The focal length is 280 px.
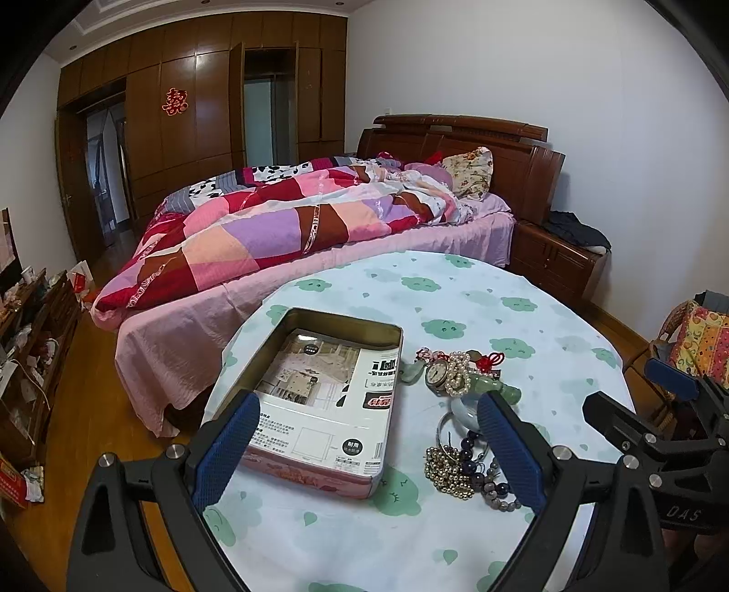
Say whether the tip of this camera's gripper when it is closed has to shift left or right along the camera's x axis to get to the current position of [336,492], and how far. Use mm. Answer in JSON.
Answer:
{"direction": "left", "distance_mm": 26}

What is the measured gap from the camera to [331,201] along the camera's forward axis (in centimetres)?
108.8

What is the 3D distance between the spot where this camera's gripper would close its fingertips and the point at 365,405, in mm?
172

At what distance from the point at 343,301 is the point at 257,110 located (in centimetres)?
398.7

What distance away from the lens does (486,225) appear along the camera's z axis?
1.328 metres

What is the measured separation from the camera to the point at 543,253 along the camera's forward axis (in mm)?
1302

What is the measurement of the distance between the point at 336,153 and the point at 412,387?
361.2 centimetres

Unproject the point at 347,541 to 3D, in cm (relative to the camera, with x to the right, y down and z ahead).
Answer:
(-1.6, 18.0, 16.7)

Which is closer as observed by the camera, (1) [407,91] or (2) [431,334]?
(2) [431,334]

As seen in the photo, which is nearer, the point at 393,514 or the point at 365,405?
the point at 393,514

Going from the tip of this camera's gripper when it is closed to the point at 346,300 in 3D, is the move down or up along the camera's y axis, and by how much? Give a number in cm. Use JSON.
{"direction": "up", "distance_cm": 5.7}

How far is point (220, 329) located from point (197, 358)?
0.126m

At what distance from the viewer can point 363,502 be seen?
0.200 m

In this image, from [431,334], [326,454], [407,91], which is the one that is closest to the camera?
[326,454]

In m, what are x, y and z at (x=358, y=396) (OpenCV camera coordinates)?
(-0.010, 0.092, 0.301)

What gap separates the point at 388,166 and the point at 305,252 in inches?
55.28

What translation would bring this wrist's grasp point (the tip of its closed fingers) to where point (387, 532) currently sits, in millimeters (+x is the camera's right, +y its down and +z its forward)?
(16, 142, 46)

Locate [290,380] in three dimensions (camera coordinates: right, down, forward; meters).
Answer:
(-0.090, 0.077, 0.312)

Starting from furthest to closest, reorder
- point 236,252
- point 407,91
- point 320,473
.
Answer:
point 407,91 > point 236,252 > point 320,473

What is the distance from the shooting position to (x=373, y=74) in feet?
7.406

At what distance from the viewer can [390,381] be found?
1.033ft

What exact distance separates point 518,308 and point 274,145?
402.8cm

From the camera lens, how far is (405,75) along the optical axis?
1.959 metres

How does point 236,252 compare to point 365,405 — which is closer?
point 365,405

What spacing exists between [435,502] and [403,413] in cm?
10.8

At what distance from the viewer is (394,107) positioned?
225.7 cm

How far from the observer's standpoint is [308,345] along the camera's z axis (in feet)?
1.186
